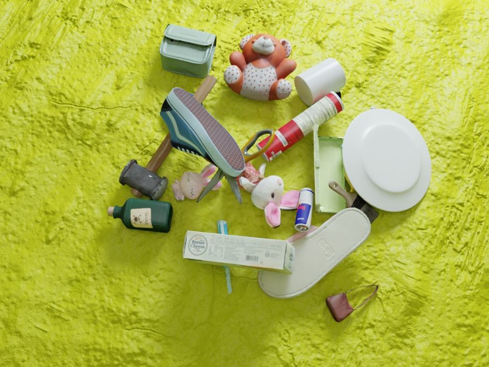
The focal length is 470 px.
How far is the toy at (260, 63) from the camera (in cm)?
111.2
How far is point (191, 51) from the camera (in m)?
1.092
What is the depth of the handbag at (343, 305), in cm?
99.8
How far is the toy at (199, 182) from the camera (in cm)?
103.9
